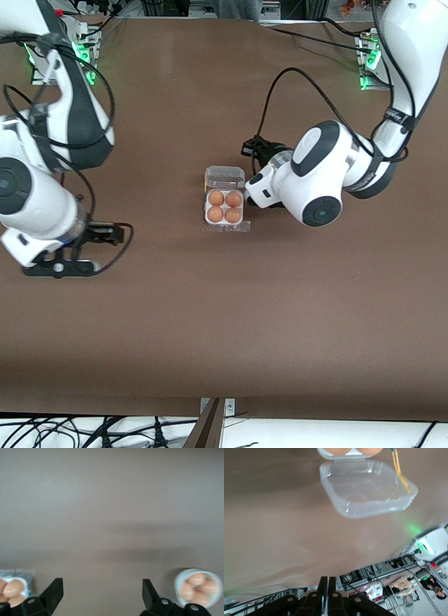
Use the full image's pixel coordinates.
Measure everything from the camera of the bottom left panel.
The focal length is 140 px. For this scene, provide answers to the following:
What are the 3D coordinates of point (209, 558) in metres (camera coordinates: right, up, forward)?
(0.297, -0.079, 0.412)

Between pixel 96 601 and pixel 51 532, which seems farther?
pixel 96 601

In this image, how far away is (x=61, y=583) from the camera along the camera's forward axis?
0.479ft

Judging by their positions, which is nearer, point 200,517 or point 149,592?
point 149,592

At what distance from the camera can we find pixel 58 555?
0.400m

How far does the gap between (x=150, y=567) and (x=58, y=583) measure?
0.329 meters

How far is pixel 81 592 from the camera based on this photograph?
0.424 meters

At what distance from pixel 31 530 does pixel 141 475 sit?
1.126 feet

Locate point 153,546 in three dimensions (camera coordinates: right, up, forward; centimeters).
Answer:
(12.1, -4.1, 40.2)

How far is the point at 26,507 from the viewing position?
1.222 ft

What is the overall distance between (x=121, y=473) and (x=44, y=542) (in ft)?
0.967

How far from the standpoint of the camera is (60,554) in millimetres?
399

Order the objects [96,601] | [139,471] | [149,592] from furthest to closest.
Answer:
[96,601]
[139,471]
[149,592]

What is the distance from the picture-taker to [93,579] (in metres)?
0.417

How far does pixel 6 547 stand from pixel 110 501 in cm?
33.1

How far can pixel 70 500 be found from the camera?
1.220 ft

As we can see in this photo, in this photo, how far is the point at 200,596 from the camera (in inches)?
15.16
